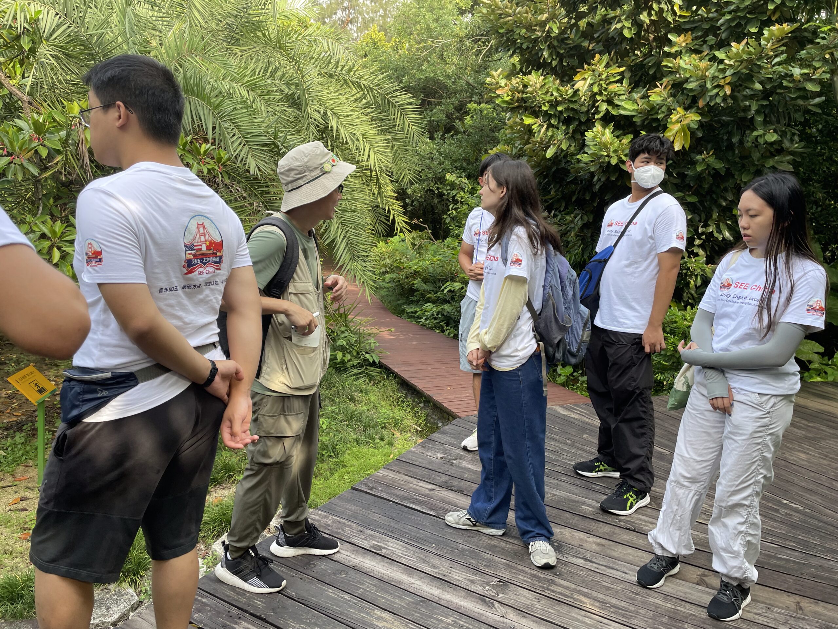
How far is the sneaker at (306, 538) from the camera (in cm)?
260.8
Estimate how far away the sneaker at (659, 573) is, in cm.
258.9
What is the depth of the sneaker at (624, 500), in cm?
318.6
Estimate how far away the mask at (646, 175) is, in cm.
280.3
